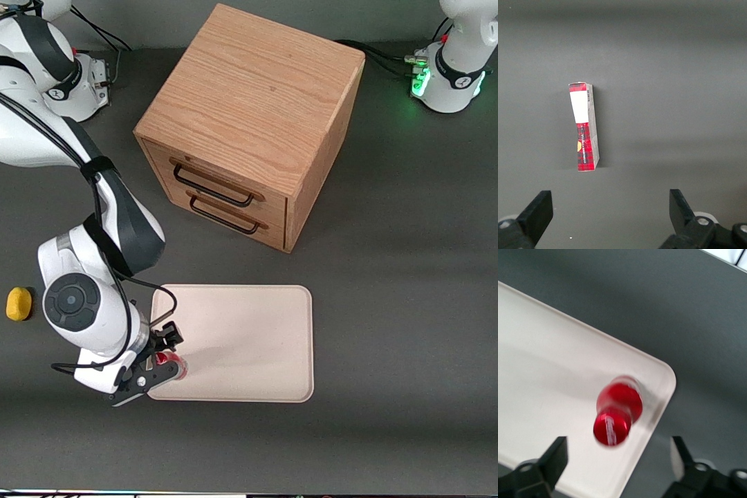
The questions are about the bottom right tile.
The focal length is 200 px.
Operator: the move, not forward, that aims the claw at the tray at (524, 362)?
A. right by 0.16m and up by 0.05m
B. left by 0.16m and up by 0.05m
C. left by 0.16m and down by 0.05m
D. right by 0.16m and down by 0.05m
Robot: B.
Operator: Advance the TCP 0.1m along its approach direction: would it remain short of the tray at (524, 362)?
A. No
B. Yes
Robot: B.
